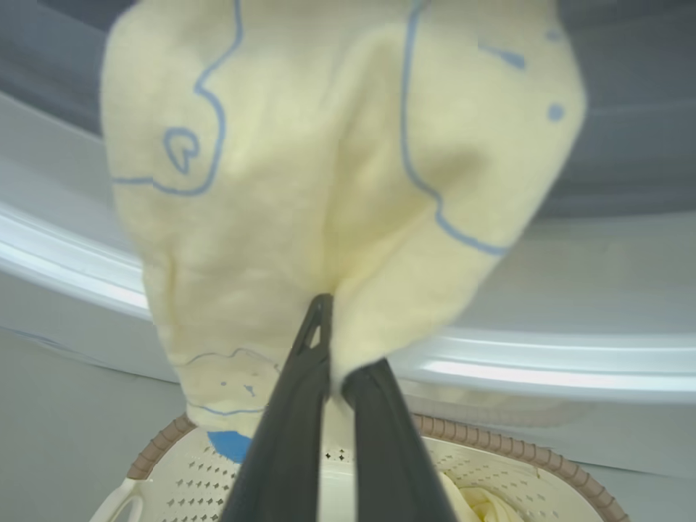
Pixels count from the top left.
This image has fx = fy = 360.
Give the depth of the point at [21, 483] relative to the camera. Give it in m. 0.31
What is the direct line distance between the point at [32, 386] and the point at [41, 419] in m? 0.04
Estimate the distance that separates the point at [21, 483] and the point at [6, 436]. Give it in m. 0.05
What's the depth to the point at [32, 386] in m? 0.34
Is the point at [41, 419] more than 0.69 metres from where the picture was taken? Write 1 for yes and 0 for no. 0
